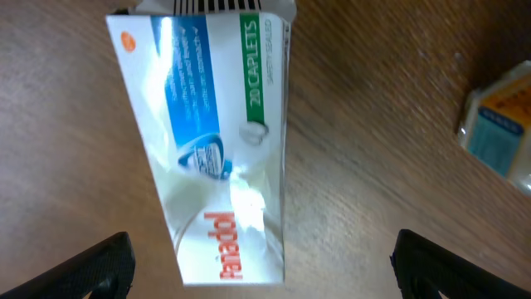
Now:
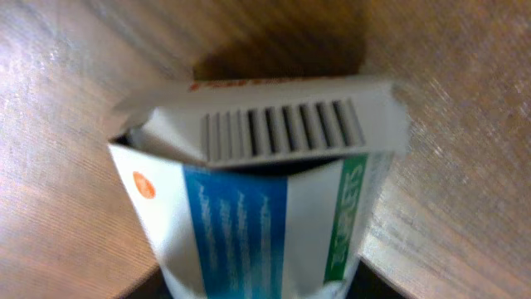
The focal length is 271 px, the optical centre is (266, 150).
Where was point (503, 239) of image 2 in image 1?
[431, 161]
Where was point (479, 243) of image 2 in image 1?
[415, 166]
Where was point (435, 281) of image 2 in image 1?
[389, 205]
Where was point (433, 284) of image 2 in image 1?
[388, 208]
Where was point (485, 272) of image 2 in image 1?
[424, 193]
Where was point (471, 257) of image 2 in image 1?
[412, 180]
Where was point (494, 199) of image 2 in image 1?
[418, 126]
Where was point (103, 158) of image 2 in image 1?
hidden
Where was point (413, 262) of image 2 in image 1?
[370, 187]
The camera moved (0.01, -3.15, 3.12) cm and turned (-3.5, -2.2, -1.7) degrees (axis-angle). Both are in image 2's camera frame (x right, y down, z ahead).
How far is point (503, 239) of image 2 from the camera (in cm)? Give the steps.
Same point in image 1: (431, 161)
Lens distortion: small
With the camera's turn undone = (431, 161) rotated by (3.5, 2.2, 1.7) degrees = (445, 150)
Shift in y = 150 − 239 = -89 px
Pixels from centre = 150 − 150 = 0 px
Depth = (focal length × move down − pixels from centre × move ahead) ÷ shift = (271 × (-3.15) − 0 × 3.12) ÷ (-89) = (-853.65 − 0) ÷ (-89) = -853.65 ÷ (-89) = 9.6 cm
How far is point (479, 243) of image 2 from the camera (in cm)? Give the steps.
Same point in image 1: (415, 166)
Lens distortion: small
With the camera's turn undone = (415, 166) rotated by (3.5, 2.2, 1.7) degrees = (428, 154)
Shift in y = 154 − 243 = -89 px
Pixels from centre = 154 − 150 = 4 px
Depth = (focal length × move down − pixels from centre × move ahead) ÷ shift = (271 × (-3.15) − 4 × 3.12) ÷ (-89) = (-853.65 − 12.48) ÷ (-89) = -866.13 ÷ (-89) = 9.7 cm
